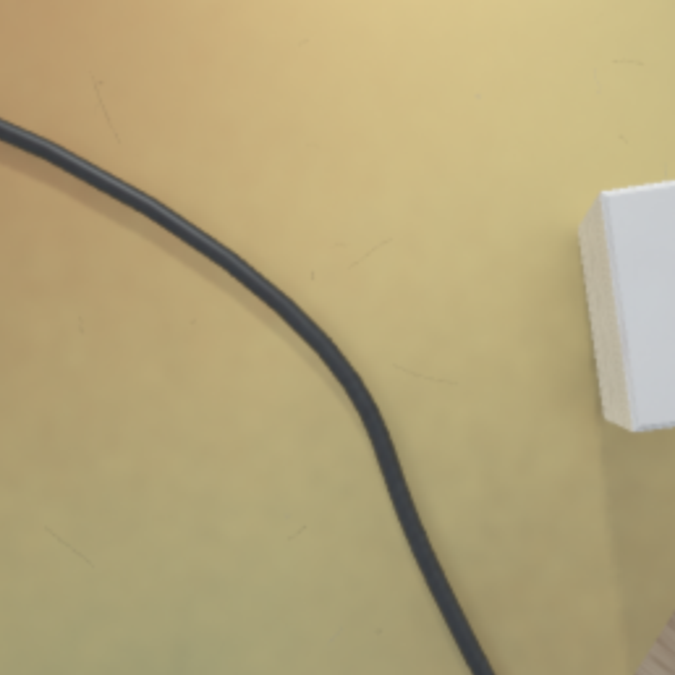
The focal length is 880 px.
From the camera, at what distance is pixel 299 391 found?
27.4 cm

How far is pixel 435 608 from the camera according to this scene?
26.5cm

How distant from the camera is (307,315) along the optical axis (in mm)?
271

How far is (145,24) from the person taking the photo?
0.29 meters

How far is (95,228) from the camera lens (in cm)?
28.7

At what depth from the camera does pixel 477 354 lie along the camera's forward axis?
0.27 m

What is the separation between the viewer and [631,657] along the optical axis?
9.98 inches

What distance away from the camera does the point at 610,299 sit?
0.21 metres
